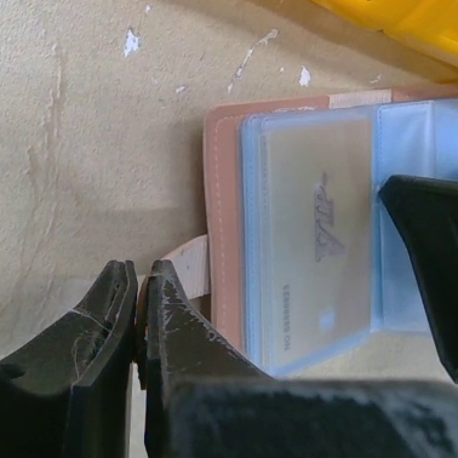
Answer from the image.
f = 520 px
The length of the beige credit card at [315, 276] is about three inches.
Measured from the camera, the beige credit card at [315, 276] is eight inches away.
